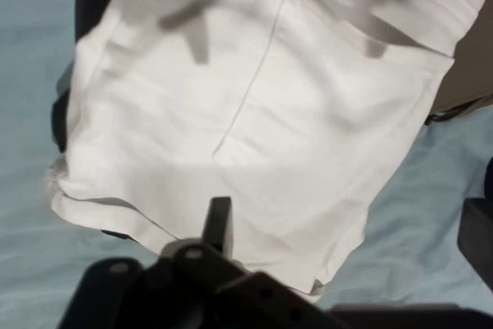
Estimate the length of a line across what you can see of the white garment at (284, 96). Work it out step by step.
Actual size ≈ 22.7 cm
Opposite edges: (80, 40), (416, 132)
Size in pixels = √((416 − 80)² + (132 − 40)²) = 348 px
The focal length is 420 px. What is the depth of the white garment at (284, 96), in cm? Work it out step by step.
Depth = focal length × actual size / size in pixels = 420 × 22.7 / 348 = 27.4 cm
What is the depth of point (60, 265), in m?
0.452
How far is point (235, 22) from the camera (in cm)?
23.7
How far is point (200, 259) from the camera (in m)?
0.114
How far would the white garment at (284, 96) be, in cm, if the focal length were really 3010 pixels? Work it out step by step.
Depth = focal length × actual size / size in pixels = 3010 × 22.7 / 348 = 196.3 cm
